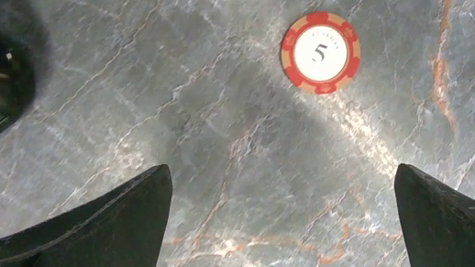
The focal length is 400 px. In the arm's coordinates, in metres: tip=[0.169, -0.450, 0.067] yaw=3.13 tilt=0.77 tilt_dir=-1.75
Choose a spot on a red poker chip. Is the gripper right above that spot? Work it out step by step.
Red poker chip: pixel (320, 44)
Where the gripper would land: (267, 149)
Gap right in the picture: about 0.026 m
Gap up in the picture: about 0.052 m
Picture right, in the arm's axes = (cos(yaw), sin(yaw)) = (cos(3.13), sin(3.13)) = (-1.000, 0.012)
Picture up, in the arm's axes = (-sin(yaw), cos(yaw)) = (-0.012, -1.000)
Move = gap right * picture right + gap up * picture up = 0.026 * (-1.000, 0.012) + 0.052 * (-0.012, -1.000) = (-0.027, -0.052) m
New position = tip + move = (0.169, -0.450) + (-0.027, -0.052) = (0.142, -0.502) m
Distance to move = sqrt((-0.027)^2 + (-0.052)^2) = 0.059 m
Lined up (within 0.02 m)? 0.059 >= 0.02, so no
